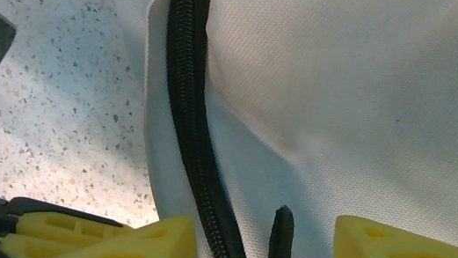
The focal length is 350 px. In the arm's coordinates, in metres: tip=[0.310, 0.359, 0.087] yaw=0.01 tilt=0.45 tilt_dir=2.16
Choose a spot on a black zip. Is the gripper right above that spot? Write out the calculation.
Black zip: at (185, 43)
Where the gripper would land: (295, 176)
Gap right in the picture ~ -0.044 m
Gap up in the picture ~ 0.055 m
Picture right, in the arm's axes = (cos(yaw), sin(yaw)) = (cos(0.01), sin(0.01)) = (1.000, 0.010)
Picture up, in the arm's axes = (-sin(yaw), cos(yaw)) = (-0.010, 1.000)
Move = gap right * picture right + gap up * picture up = -0.044 * (1.000, 0.010) + 0.055 * (-0.010, 1.000) = (-0.045, 0.055) m
Goal = tip + move = (0.310, 0.359) + (-0.045, 0.055) = (0.265, 0.414) m
Length of the move = sqrt((-0.045)**2 + 0.055**2) = 0.071 m
Lined up (within 0.02 m)? 0.071 >= 0.02, so no
